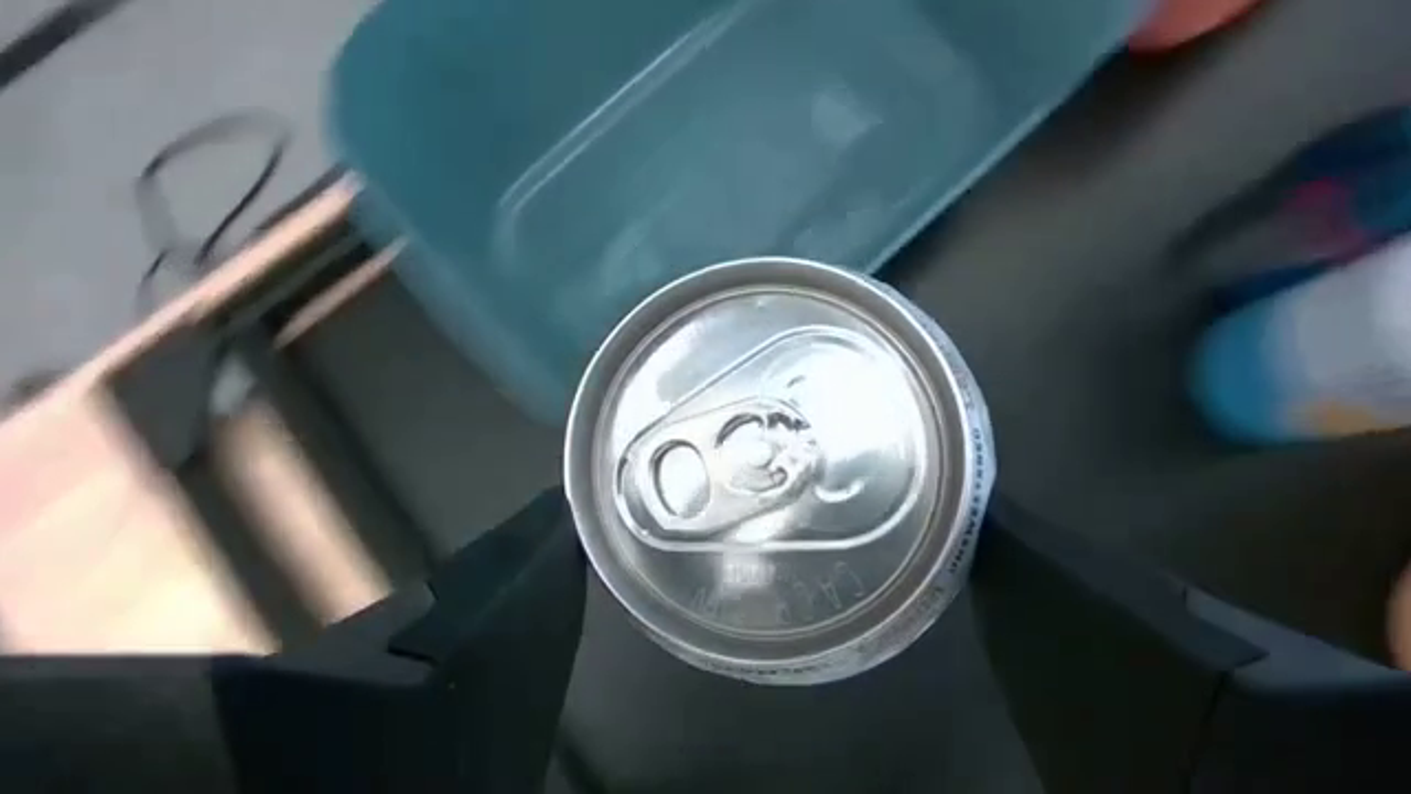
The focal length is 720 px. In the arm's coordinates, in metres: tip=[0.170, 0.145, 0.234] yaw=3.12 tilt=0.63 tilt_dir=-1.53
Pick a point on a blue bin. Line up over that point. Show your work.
Blue bin: at (600, 144)
Going straight down, the gripper lands at: (778, 528)
Gap right in the picture: about -0.077 m
Gap up in the picture: about 0.215 m
Picture right, in the arm's axes = (cos(yaw), sin(yaw)) = (cos(3.12), sin(3.12)) = (-1.000, 0.022)
Picture up, in the arm's axes = (-sin(yaw), cos(yaw)) = (-0.022, -1.000)
Move = gap right * picture right + gap up * picture up = -0.077 * (-1.000, 0.022) + 0.215 * (-0.022, -1.000) = (0.072, -0.217) m
Target = tip + move = (0.170, 0.145) + (0.072, -0.217) = (0.242, -0.072) m
Distance to move = sqrt(0.072^2 + (-0.217)^2) = 0.229 m
Already lined up (within 0.02 m)? 0.229 >= 0.02, so no
